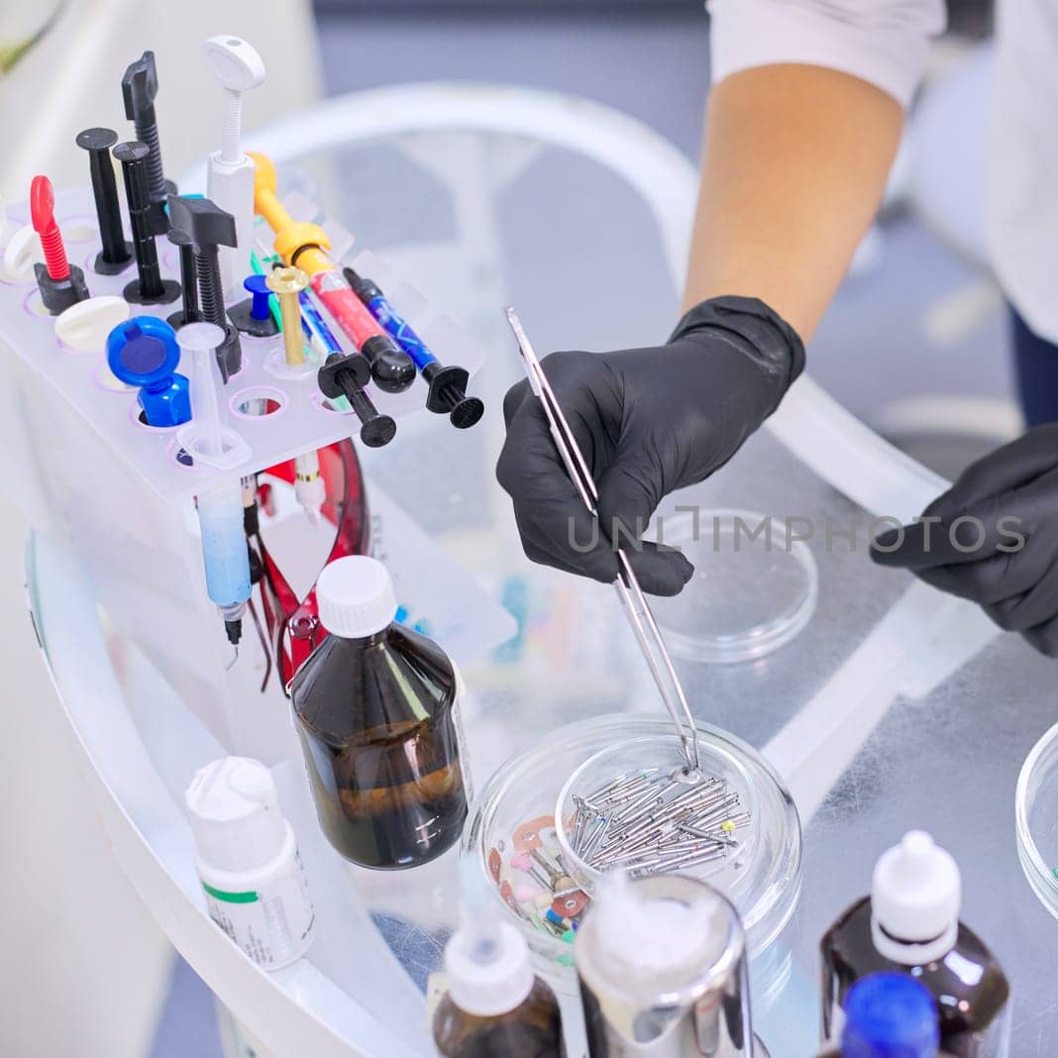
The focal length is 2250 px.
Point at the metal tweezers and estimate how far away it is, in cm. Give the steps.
Location: (623, 566)
Edge pixels: (509, 306), (696, 769)
Span in the image = sqrt((696 - 509)^2 + (769 - 306)^2) = 499 px
Physical span: about 15.8 cm
Depth = focal length * physical span / span in the image = 2250 * 15.8 / 499 = 71.2 cm
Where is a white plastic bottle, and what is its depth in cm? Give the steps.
Location: (250, 860)
Edge pixels: (219, 761), (282, 965)
Span in the image = sqrt((282 - 219)^2 + (965 - 761)^2) = 214 px
Physical span: about 6.0 cm
Depth = focal length * physical span / span in the image = 2250 * 6.0 / 214 = 63.1 cm
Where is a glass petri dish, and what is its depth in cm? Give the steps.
Location: (575, 883)
Edge pixels: (467, 835), (799, 828)
Span in the image = sqrt((799 - 467)^2 + (835 - 828)^2) = 332 px
Physical span: about 10.0 cm
Depth = focal length * physical span / span in the image = 2250 * 10.0 / 332 = 67.8 cm
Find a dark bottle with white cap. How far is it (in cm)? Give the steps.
Location: (377, 727)
Edge pixels: (349, 560), (403, 867)
Span in the image = sqrt((403 - 349)^2 + (867 - 560)^2) = 312 px
Physical span: about 9.0 cm
Depth = focal length * physical span / span in the image = 2250 * 9.0 / 312 = 64.9 cm
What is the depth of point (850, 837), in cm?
70.5
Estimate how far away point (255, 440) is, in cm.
67.4
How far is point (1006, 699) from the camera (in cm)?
75.4
